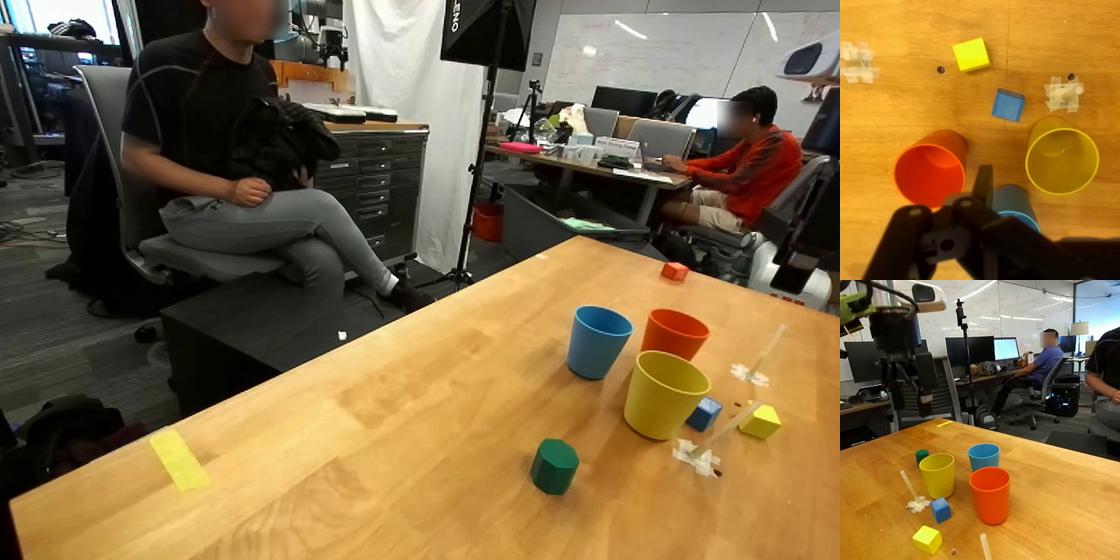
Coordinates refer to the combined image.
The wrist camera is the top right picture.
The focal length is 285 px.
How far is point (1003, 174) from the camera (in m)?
0.40
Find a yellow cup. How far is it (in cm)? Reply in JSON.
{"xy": [1062, 161], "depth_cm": 37.1}
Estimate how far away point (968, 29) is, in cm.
33.6
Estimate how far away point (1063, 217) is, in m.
0.43
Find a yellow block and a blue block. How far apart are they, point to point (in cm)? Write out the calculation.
Yellow block: pixel (971, 54), depth ≈ 31.7 cm
Blue block: pixel (1009, 104), depth ≈ 33.7 cm
Gap in the image plane ≈ 6.7 cm
Depth gap = 33.7 − 31.7 = 2.0 cm
Total distance = √(gap in the image plane² + depth gap²) = √(6.7² + 2.0²) = 7.0 cm
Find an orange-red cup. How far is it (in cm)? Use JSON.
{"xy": [929, 175], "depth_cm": 36.8}
